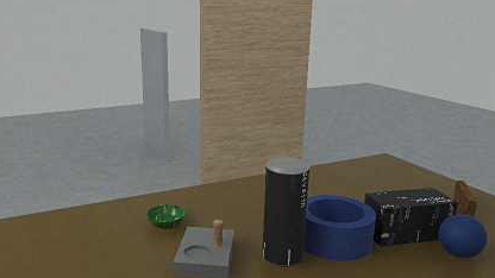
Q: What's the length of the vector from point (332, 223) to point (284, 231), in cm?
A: 7.4
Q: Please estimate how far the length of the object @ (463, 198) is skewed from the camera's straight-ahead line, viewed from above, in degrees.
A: 10
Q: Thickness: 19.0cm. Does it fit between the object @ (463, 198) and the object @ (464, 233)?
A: nope
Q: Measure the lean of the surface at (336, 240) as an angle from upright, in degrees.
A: 0
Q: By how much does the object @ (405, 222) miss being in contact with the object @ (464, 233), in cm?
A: 1.1
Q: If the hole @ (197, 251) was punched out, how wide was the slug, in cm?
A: 3.4
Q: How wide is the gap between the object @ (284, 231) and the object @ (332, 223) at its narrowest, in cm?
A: 1.2
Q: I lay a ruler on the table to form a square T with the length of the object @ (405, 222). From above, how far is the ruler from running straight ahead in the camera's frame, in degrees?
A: 16
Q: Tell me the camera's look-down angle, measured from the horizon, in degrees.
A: 17
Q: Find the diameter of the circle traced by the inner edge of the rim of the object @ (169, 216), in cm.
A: 5.7
